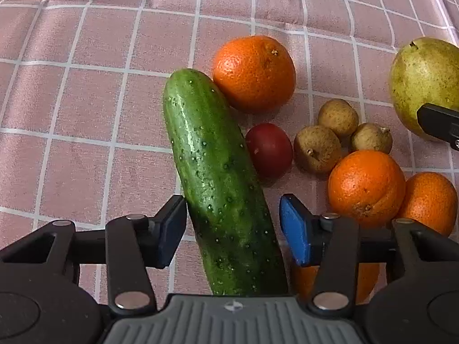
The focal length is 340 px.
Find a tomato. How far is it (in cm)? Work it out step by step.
Position in the image: (270, 147)
Endpoints: (262, 123), (279, 176)
Apparent span = sqrt((279 - 262)^2 + (176 - 123)^2) = 56 px
True span: about 3.0 cm
Depth = focal length * true span / apparent span = 340 * 3.0 / 56 = 18.2 cm
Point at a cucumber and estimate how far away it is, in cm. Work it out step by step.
Position in the image: (229, 215)
Endpoints: (184, 195), (256, 175)
Apparent span = sqrt((256 - 184)^2 + (195 - 175)^2) = 75 px
True span: about 3.4 cm
Depth = focal length * true span / apparent span = 340 * 3.4 / 75 = 15.4 cm
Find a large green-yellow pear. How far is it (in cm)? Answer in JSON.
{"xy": [431, 71], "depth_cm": 17.6}
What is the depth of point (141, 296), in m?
0.063
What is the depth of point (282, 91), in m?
0.180
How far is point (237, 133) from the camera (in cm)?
16.2
